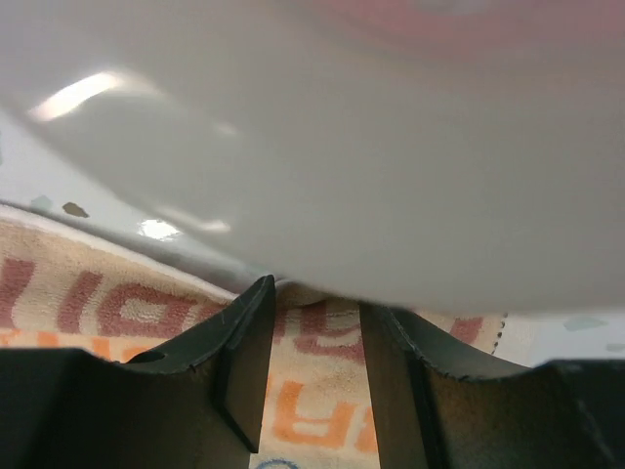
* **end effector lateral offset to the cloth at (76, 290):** Left: 4 in
